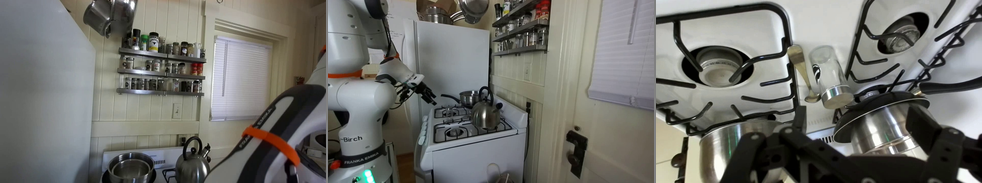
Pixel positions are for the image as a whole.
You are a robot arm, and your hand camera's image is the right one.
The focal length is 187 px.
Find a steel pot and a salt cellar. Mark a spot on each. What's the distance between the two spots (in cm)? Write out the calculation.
Steel pot: pixel (872, 127), depth: about 38.2 cm
Salt cellar: pixel (831, 76), depth: about 27.6 cm
Difference in the image plane: about 13.1 cm
Depth difference = 38.2 - 27.6 = 10.6 cm
Distance = sqrt(difference in the image plane^2 + depth difference^2) = sqrt(13.1^2 + 10.6^2) = 16.9 cm
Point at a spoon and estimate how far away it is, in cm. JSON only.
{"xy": [802, 68], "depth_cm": 31.7}
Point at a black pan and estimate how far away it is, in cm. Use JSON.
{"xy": [877, 103], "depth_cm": 40.6}
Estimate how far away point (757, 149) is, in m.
0.10
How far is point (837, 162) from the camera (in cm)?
8.2
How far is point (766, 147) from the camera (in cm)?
10.9
